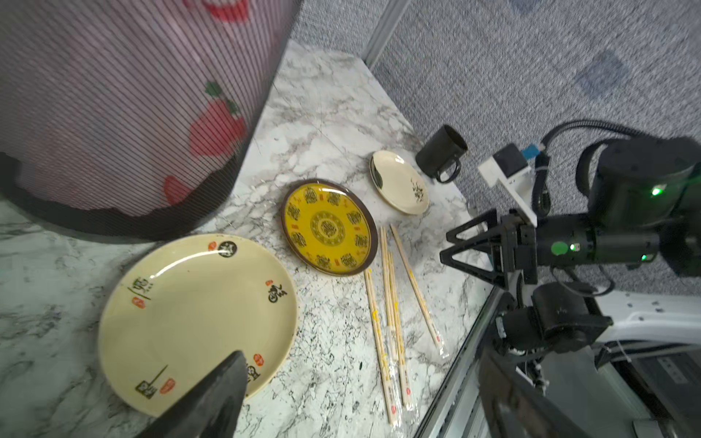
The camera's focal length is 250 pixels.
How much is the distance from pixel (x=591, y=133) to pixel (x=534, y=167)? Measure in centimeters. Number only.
42

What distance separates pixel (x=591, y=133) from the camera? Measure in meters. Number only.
0.53

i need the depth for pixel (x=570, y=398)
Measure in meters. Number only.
0.47

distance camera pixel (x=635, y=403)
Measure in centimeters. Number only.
62

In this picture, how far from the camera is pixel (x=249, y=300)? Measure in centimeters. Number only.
25

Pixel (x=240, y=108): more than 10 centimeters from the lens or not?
Yes

